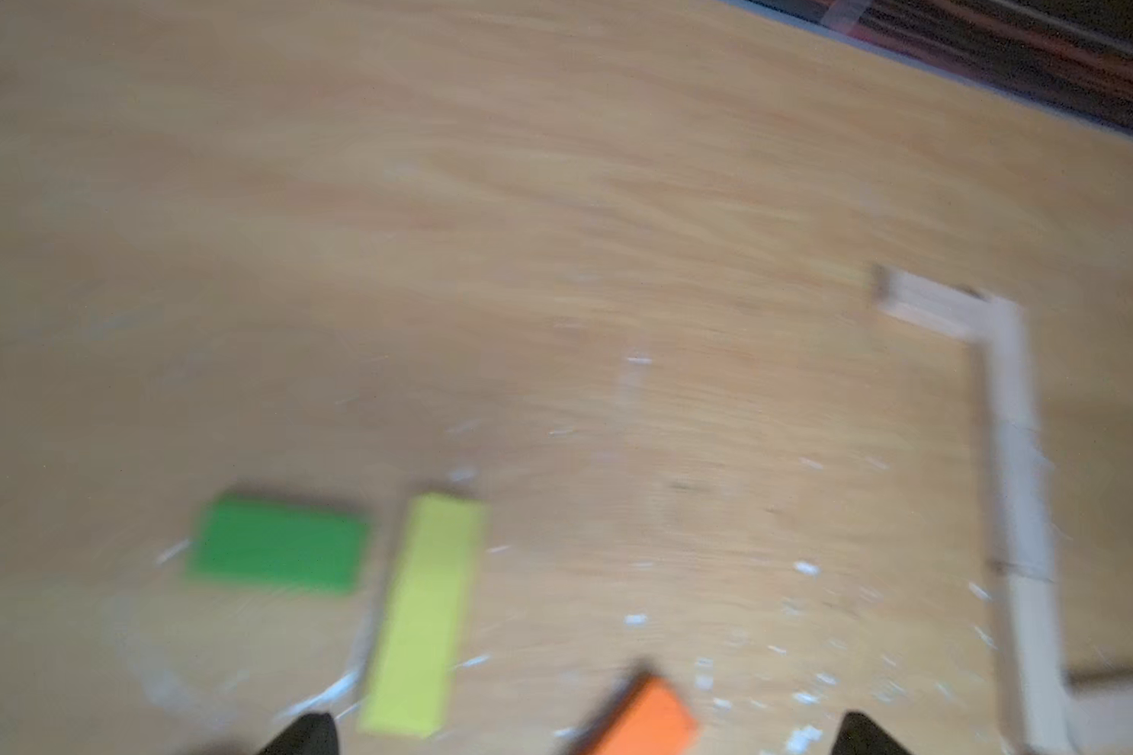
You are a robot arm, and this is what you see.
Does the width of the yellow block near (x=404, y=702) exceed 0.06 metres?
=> No
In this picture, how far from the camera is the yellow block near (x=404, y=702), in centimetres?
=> 20.7 centimetres
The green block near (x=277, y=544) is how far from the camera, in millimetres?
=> 207 millimetres
